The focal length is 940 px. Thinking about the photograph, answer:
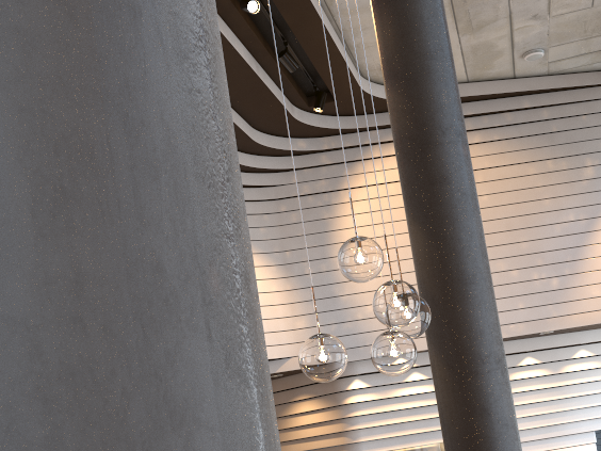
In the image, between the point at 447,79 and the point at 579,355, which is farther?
the point at 579,355

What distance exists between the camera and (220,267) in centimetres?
34

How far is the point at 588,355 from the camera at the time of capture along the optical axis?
43.9 ft

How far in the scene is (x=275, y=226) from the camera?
1285cm

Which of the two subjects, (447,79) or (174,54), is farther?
(447,79)

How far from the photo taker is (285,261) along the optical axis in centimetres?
1275

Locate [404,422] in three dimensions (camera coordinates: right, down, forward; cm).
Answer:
(152, 288, 1349)

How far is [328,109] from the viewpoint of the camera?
12.5 m

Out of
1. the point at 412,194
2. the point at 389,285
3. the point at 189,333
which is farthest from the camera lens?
the point at 412,194

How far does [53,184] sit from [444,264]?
4382 millimetres

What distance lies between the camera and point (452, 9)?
35.1ft

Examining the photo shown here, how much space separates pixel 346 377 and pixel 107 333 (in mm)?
12597

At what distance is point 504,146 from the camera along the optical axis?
42.8ft

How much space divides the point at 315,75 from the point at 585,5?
3.23 m

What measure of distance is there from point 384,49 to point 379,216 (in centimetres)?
796

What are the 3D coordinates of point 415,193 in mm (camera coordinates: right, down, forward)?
(572, -156, 4733)

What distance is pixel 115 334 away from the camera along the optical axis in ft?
0.93

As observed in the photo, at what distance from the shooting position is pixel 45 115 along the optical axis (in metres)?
0.29

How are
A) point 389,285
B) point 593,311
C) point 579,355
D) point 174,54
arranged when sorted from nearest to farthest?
1. point 174,54
2. point 389,285
3. point 593,311
4. point 579,355

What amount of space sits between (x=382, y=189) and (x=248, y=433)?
12.7 m

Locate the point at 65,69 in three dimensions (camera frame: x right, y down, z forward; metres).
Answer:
(-0.07, -0.05, 0.30)

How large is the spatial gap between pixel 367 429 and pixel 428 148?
28.7 ft

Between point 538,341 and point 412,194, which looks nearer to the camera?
point 412,194
